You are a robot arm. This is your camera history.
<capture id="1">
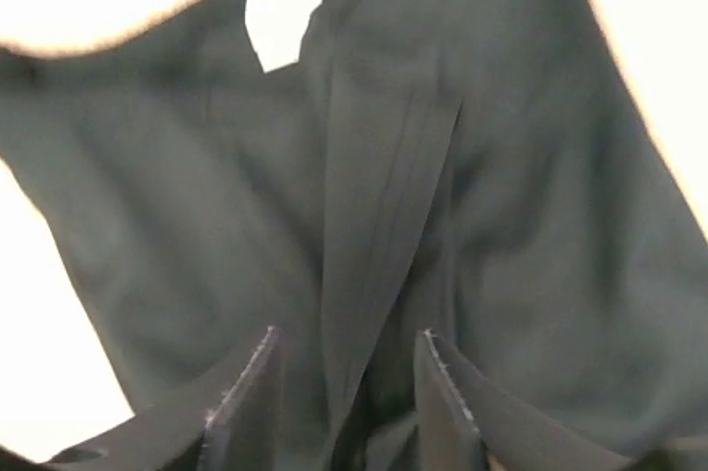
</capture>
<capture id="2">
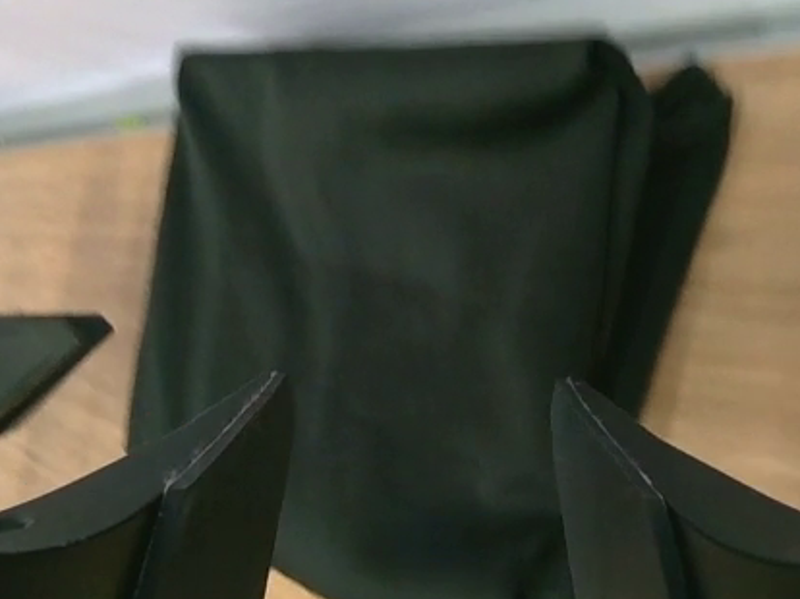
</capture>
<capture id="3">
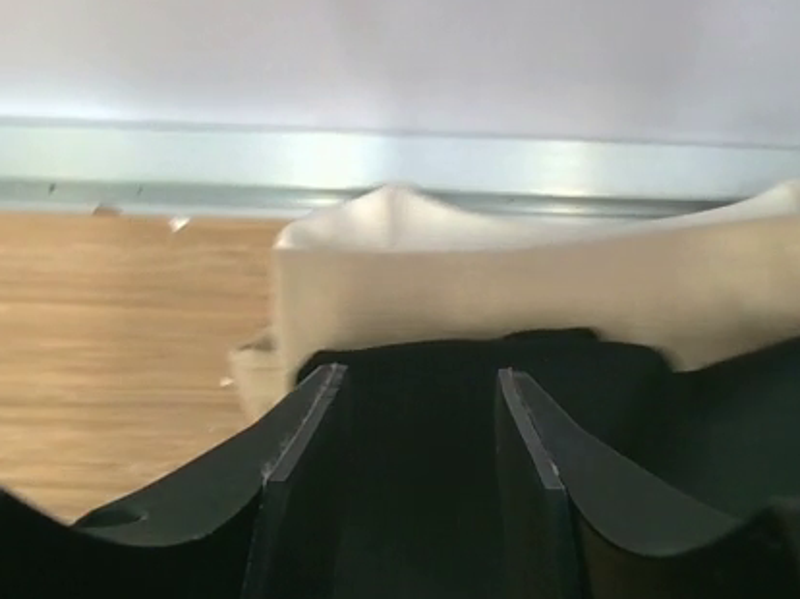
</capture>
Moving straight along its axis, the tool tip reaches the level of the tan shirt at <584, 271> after 0.06 metres.
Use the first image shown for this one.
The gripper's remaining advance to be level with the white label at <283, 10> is 0.14 metres.
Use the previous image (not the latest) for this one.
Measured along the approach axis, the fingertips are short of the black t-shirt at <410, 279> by 0.08 metres.
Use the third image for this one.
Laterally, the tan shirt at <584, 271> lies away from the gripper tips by 0.05 metres right.
